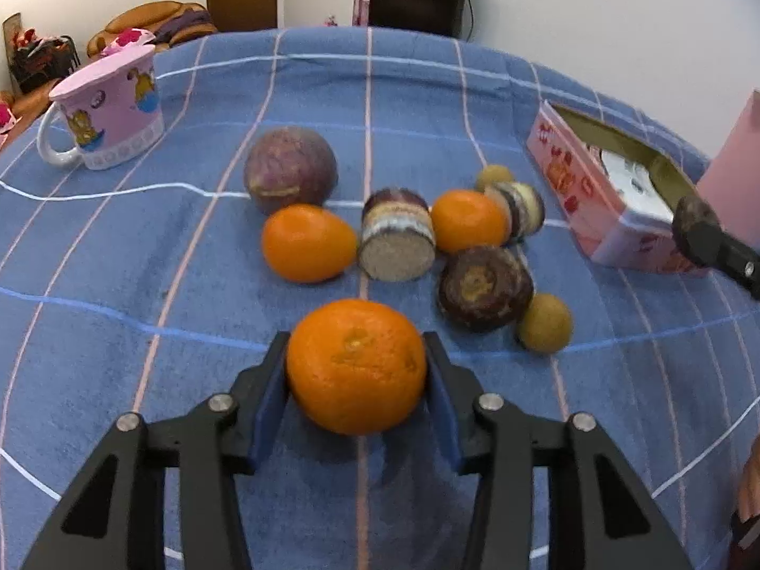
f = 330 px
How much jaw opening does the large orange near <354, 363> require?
1.7 inches
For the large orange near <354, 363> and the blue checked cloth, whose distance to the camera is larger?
the blue checked cloth
